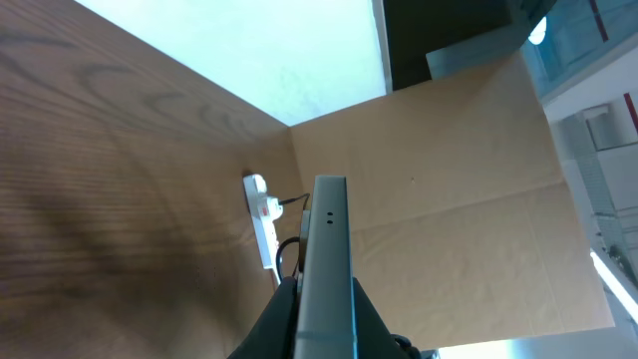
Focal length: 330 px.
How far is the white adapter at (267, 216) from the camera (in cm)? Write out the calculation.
True span ≈ 18.0 cm
Opposite edges: (257, 174), (276, 252)
Apparent span = √((276 - 257)² + (252 - 174)²) = 80 px
Distance = focal length · true span / apparent span = 330 · 18.0 / 80 = 74.2 cm
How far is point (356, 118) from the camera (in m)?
1.08
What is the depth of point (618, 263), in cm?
270.8
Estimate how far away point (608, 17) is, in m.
2.39
